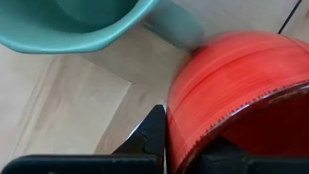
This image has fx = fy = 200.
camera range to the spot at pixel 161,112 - 95 mm
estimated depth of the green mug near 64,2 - 158 mm
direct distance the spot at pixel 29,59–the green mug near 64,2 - 81 mm
